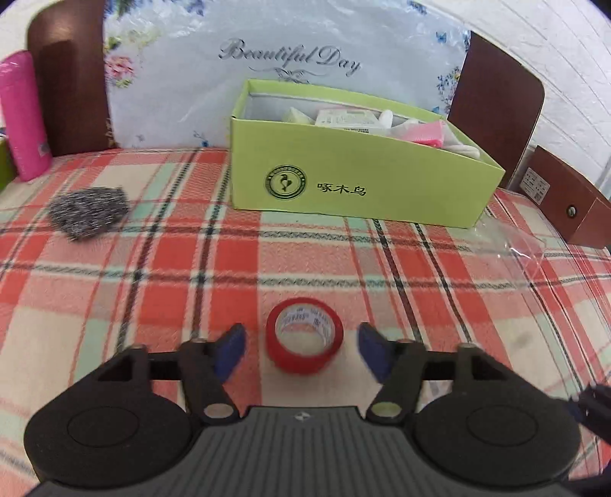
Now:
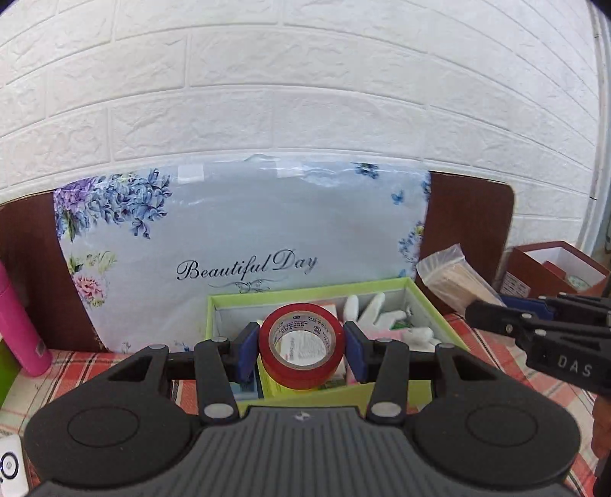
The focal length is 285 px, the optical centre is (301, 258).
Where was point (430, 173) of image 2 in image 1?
[471, 32]
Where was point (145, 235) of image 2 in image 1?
[199, 12]
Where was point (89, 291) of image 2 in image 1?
[119, 71]
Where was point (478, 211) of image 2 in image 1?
[511, 86]
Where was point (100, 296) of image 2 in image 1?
[129, 76]
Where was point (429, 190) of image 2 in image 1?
[469, 43]
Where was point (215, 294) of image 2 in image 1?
[253, 78]
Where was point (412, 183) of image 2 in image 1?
[455, 31]
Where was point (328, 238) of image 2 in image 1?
[374, 48]
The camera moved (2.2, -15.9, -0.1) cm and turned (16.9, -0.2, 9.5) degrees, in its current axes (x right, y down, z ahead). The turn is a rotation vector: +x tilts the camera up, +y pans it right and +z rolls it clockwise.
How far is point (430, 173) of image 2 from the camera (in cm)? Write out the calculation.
In image 1: (471, 32)
Lens distortion: too large to triangulate
Estimated depth ≈ 33.7 cm
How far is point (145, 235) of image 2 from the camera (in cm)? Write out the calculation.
In image 1: (199, 12)
Lens distortion: too large to triangulate
Estimated depth ≈ 29.1 cm
